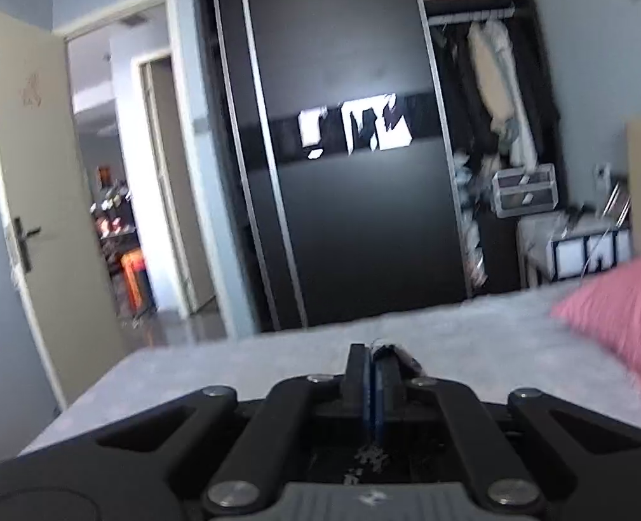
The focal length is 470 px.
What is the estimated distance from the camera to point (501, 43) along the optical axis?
218.4 cm

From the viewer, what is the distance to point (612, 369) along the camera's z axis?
0.874 meters

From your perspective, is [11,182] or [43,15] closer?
[11,182]

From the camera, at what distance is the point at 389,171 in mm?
2325

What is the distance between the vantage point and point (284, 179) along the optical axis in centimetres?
240.8

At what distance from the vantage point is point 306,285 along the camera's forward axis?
252.3 cm

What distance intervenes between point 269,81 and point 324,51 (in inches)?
12.60

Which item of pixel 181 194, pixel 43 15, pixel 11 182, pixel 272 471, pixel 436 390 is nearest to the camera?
pixel 272 471

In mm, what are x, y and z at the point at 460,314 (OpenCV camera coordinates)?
(423, 167, 1407)

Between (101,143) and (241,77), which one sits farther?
(101,143)

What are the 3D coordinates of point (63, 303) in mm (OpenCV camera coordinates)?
(-1321, 227, 2190)

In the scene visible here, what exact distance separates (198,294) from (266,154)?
75.75 inches

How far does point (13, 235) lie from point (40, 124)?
0.635 meters

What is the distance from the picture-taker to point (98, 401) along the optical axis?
1298 millimetres

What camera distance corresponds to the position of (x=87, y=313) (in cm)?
239.1

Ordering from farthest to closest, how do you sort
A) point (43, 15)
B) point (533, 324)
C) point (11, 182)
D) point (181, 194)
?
point (181, 194)
point (43, 15)
point (11, 182)
point (533, 324)

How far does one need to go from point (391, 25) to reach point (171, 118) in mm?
2329

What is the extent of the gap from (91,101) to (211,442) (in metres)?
4.360

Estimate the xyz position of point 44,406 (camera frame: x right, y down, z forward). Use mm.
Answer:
(-1347, 697, 1947)

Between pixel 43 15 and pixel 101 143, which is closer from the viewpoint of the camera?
pixel 43 15

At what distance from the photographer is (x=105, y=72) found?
358.2 centimetres

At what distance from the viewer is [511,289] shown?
92.70 inches

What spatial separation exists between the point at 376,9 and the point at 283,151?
0.868 m
